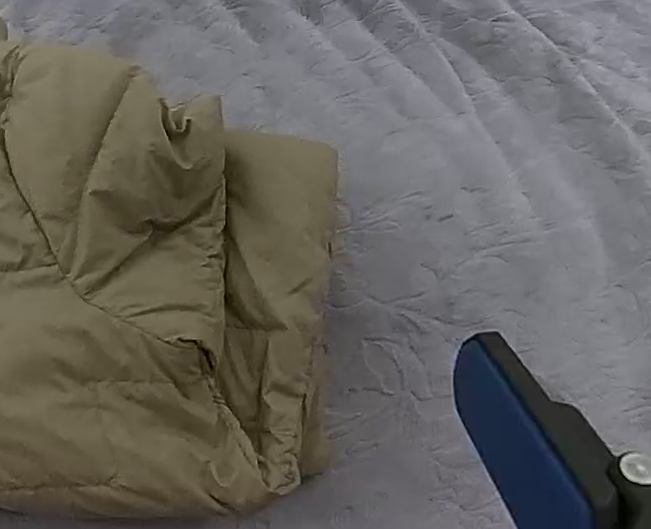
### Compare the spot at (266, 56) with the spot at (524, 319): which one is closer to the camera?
The spot at (524, 319).

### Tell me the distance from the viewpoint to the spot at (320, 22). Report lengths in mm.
549 mm.

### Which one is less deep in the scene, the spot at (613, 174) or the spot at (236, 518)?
The spot at (236, 518).

